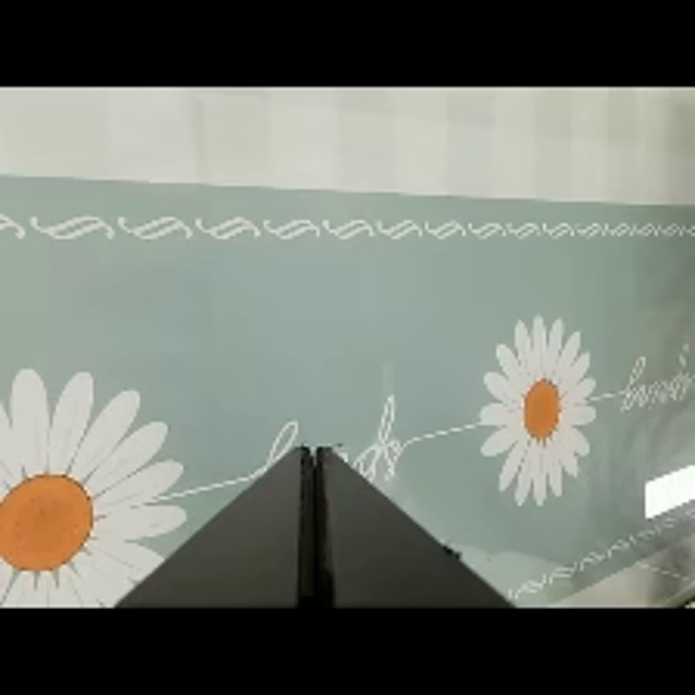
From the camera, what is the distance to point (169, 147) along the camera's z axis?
307mm

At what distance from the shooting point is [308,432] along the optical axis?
14.11 inches

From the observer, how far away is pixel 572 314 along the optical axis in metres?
0.484

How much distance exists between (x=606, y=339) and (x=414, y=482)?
7.71 inches

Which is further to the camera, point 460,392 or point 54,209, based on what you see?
point 460,392

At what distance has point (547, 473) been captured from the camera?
476mm

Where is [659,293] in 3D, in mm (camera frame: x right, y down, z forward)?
(247, -49, 548)

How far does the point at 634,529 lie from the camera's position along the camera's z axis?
54.4 cm

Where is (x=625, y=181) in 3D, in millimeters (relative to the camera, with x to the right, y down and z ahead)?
(208, -123, 513)

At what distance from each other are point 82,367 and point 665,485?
0.459m

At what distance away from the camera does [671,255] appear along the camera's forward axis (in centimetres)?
55.6

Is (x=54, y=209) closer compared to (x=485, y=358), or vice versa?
(x=54, y=209)

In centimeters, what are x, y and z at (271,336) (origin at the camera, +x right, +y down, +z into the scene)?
(-2.4, -1.1, 34.3)

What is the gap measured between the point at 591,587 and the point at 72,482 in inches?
14.81

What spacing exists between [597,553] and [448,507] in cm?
16.0

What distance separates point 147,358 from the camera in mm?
306

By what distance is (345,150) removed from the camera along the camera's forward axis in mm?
363

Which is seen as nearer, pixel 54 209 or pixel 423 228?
pixel 54 209

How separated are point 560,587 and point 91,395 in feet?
1.134

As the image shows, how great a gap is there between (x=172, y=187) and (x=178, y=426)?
100 mm

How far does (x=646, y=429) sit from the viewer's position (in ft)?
1.794
